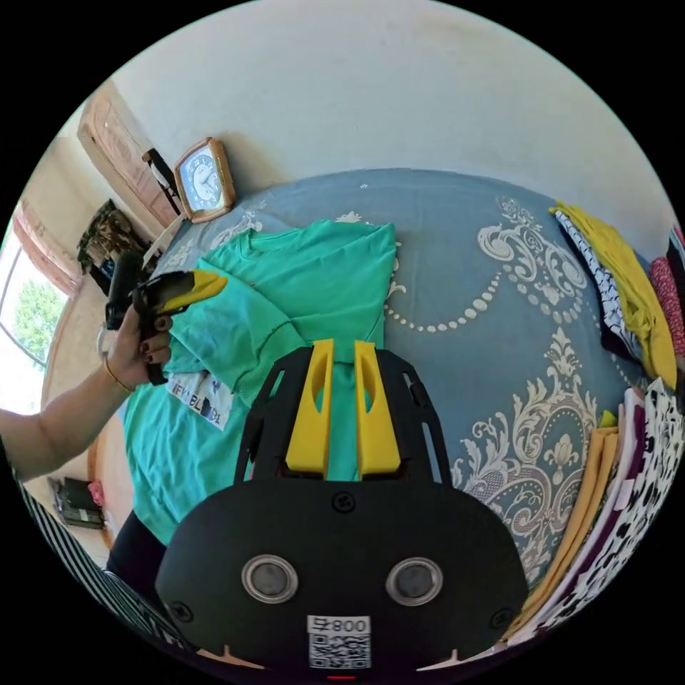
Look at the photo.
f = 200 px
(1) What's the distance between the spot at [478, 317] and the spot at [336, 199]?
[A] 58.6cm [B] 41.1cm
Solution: [B] 41.1cm
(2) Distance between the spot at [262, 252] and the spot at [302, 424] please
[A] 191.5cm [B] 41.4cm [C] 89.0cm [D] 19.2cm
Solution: [B] 41.4cm
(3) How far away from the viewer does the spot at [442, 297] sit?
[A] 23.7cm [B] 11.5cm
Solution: [A] 23.7cm
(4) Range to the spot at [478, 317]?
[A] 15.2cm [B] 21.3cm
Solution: [B] 21.3cm
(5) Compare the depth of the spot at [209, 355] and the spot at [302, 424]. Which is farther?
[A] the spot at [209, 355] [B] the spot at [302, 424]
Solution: [A] the spot at [209, 355]
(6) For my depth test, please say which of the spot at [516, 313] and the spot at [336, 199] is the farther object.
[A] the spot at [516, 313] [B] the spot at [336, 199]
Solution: [B] the spot at [336, 199]
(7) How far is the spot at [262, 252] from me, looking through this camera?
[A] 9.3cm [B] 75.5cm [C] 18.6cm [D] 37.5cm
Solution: [D] 37.5cm
